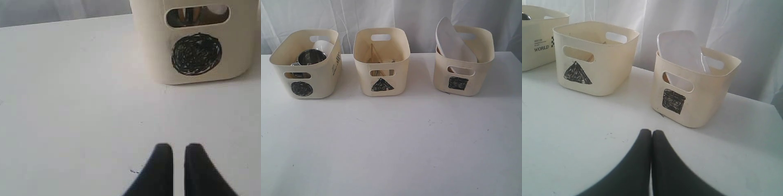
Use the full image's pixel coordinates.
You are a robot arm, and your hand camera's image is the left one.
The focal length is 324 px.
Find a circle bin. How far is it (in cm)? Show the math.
Location: (155, 35)
Opposite edges: (134, 18), (257, 4)
Span in pixels = √((257 − 134)² + (18 − 4)²) = 124 px
Physical span ≈ 15.2 cm
Distance = focal length × physical span / span in pixels = 324 × 15.2 / 124 = 39.7 cm
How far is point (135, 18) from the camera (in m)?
0.403
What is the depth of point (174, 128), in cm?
40.2
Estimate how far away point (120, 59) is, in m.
0.555
